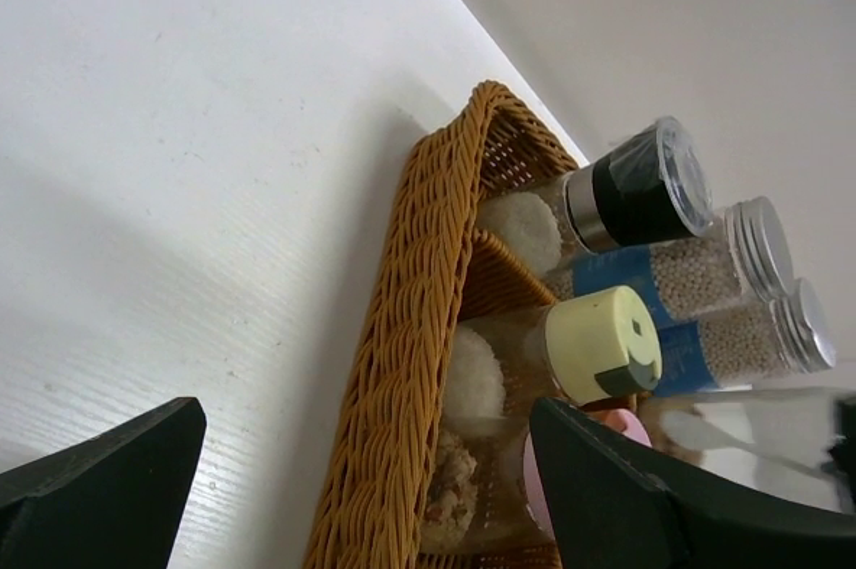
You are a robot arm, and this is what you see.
With 4 cm more along my pointing direction, would I still be short of the wicker tray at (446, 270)? (yes/no)
yes
Left or right of the gripper: the wicker tray?
right
